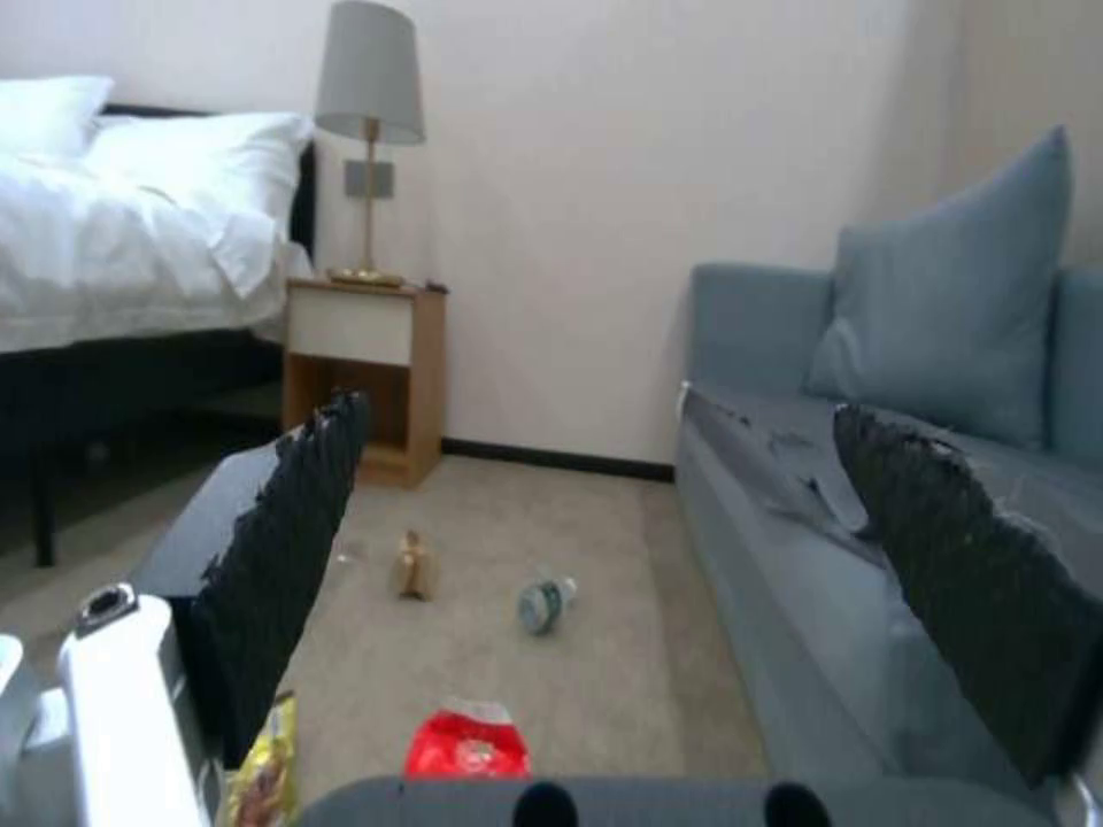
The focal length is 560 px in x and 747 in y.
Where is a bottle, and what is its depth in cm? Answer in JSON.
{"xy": [546, 599], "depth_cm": 102.8}
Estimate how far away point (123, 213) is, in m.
1.120
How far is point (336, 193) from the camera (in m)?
1.988
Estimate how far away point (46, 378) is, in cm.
101.5
